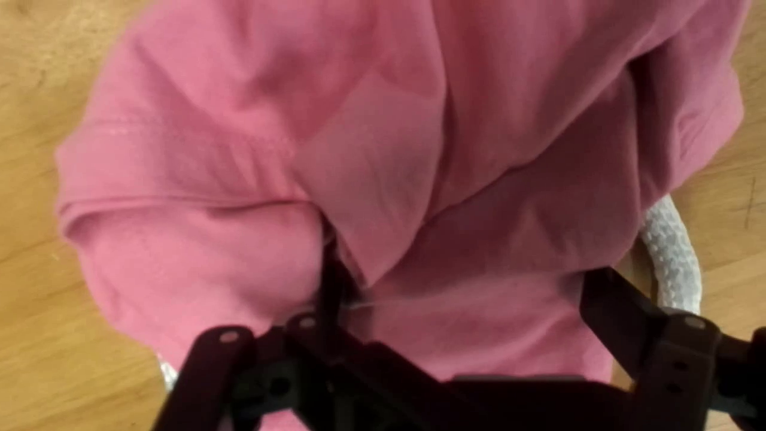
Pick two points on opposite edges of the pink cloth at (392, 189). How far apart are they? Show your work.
Real size ≈ 16.2 cm
Edge pixels: (61, 189), (671, 189)
Size in pixels = 671 - 61 = 610 px
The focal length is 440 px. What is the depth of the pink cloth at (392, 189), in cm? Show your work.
Depth = focal length * real size / size in pixels = 440 * 16.2 / 610 = 11.7 cm
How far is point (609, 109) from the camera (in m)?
0.122
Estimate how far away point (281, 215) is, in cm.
12.1
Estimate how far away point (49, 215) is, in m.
0.161
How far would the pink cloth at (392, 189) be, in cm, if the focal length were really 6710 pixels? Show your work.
Depth = focal length * real size / size in pixels = 6710 * 16.2 / 610 = 178.2 cm
